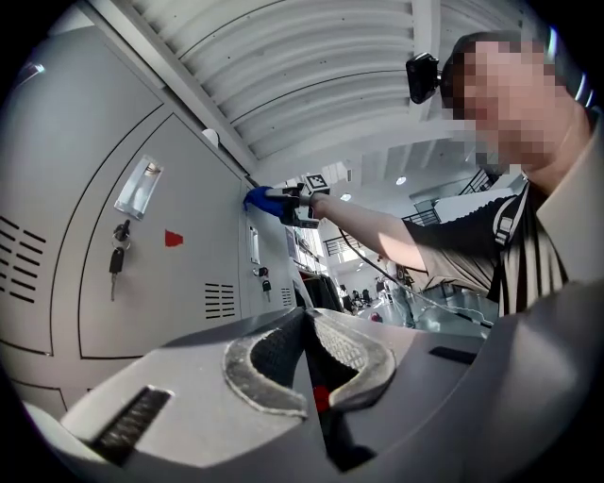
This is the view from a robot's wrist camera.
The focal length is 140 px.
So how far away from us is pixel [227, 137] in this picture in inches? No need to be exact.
38in
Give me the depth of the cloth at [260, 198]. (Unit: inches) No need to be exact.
16in
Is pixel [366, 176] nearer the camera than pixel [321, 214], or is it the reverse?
pixel [321, 214]
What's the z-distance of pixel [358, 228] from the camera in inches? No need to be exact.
14in
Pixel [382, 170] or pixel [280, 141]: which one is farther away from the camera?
pixel [382, 170]
